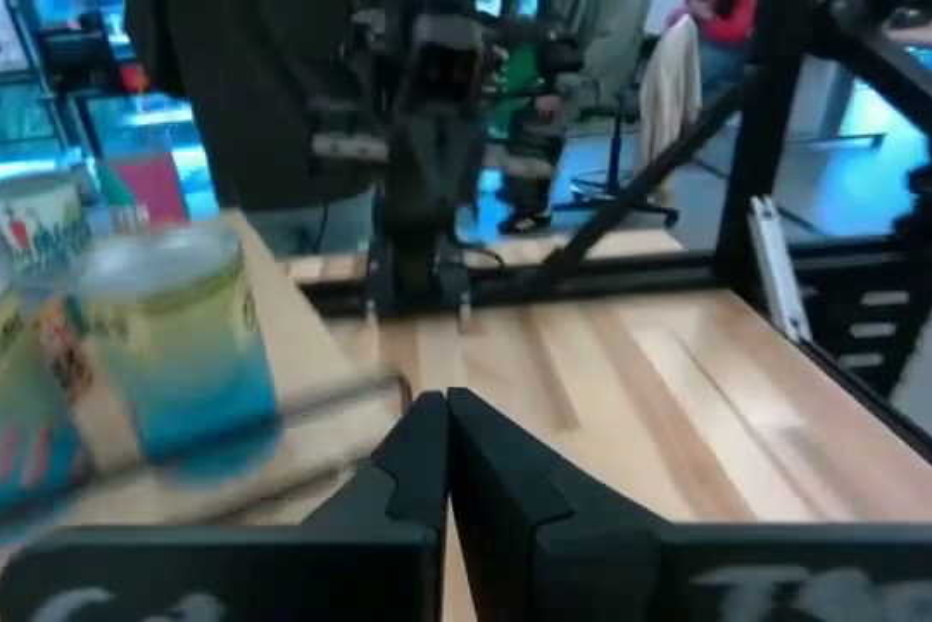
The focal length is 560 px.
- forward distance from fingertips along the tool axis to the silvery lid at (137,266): 10.8 cm.
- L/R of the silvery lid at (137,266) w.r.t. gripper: Left.
